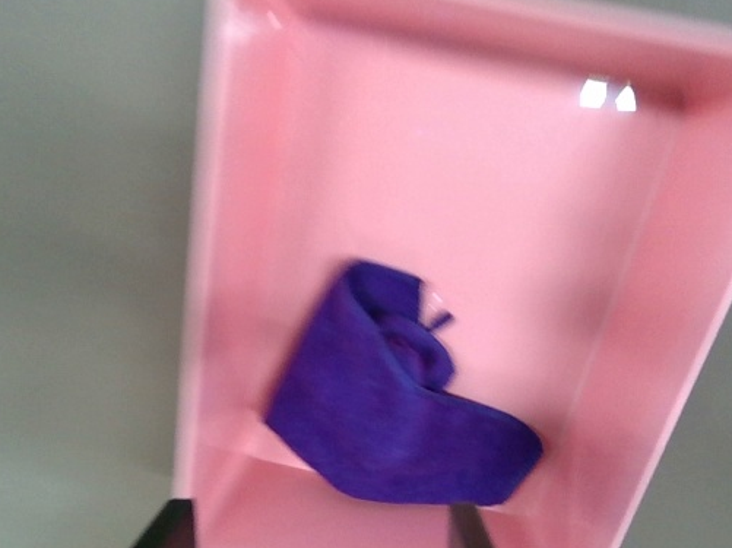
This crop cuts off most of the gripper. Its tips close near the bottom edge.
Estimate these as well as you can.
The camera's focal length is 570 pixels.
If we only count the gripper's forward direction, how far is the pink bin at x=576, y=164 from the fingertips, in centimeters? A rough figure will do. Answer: 18
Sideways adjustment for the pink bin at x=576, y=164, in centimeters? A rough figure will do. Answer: right by 14
